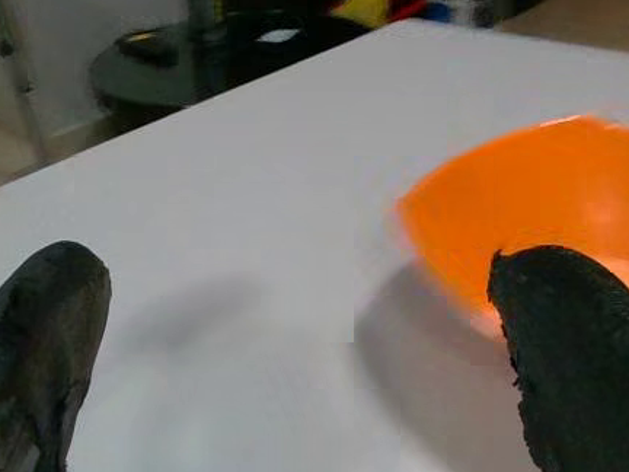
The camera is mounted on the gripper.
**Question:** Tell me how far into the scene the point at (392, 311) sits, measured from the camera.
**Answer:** About 12.3 inches

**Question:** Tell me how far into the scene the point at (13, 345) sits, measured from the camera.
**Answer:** About 2.6 inches

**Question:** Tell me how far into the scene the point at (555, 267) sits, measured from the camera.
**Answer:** About 3.5 inches

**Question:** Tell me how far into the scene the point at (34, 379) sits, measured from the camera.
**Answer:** About 2.7 inches

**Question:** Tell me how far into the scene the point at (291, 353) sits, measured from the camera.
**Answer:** About 11.5 inches

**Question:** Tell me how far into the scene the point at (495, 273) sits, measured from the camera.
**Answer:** About 4.0 inches

